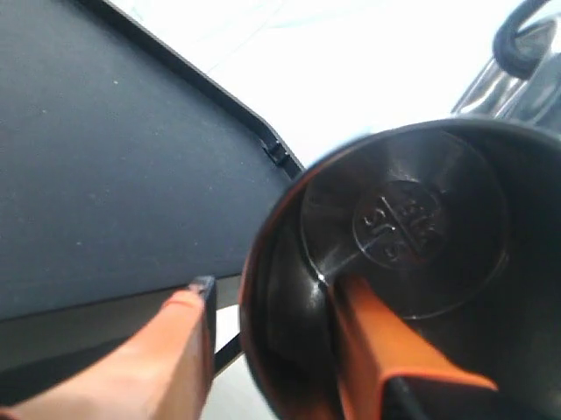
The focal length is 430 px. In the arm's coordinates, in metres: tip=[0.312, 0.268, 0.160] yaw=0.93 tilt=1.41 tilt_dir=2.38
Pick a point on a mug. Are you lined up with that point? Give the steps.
Mug: at (403, 220)
Going straight down, the gripper lands at: (277, 308)
Gap right in the image: about 0.019 m
Gap up in the image: about 0.021 m
Image right, in the arm's axes = (cos(yaw), sin(yaw)) = (cos(0.93), sin(0.93)) = (0.598, 0.802)
Image up, in the arm's axes = (-sin(yaw), cos(yaw)) = (-0.802, 0.598)
Move = gap right * image right + gap up * image up = 0.019 * (0.598, 0.802) + 0.021 * (-0.802, 0.598) = (-0.005, 0.028) m
New position = tip + move = (0.312, 0.268) + (-0.005, 0.028) = (0.307, 0.296) m
Length of the move = sqrt((-0.005)^2 + 0.028^2) = 0.028 m
Lined up (within 0.02 m)? 0.028 >= 0.02, so no
